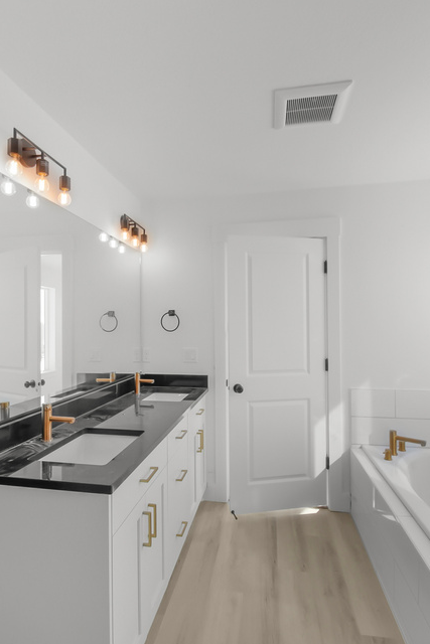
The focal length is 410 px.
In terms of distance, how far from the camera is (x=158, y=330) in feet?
10.6

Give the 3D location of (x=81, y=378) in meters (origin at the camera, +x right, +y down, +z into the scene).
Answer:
(-0.76, 0.32, 2.30)

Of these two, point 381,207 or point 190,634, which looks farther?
point 381,207

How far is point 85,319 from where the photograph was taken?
2.37 meters

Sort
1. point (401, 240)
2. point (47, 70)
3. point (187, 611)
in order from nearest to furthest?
1. point (47, 70)
2. point (187, 611)
3. point (401, 240)

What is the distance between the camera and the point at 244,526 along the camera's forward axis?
2809 millimetres

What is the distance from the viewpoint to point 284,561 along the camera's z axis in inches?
94.3

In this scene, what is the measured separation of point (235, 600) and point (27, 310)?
1.73 m

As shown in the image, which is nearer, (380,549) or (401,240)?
(380,549)

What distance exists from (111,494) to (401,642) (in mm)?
1510

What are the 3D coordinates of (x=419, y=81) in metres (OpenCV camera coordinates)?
(0.86, -1.01, 1.76)

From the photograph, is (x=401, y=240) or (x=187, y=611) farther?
(x=401, y=240)

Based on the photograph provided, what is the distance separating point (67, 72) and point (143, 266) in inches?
68.1

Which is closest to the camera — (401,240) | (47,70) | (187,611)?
(47,70)

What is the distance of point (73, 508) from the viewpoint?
1286 mm

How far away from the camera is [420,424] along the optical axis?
295 cm

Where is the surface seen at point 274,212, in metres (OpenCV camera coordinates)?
(0.45, -0.83, 3.12)

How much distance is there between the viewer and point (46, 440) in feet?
5.62

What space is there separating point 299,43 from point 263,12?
212 mm

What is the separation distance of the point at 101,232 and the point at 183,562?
2025mm

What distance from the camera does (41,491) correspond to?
4.27 feet

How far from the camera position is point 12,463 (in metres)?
1.44

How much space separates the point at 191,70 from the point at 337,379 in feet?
7.35
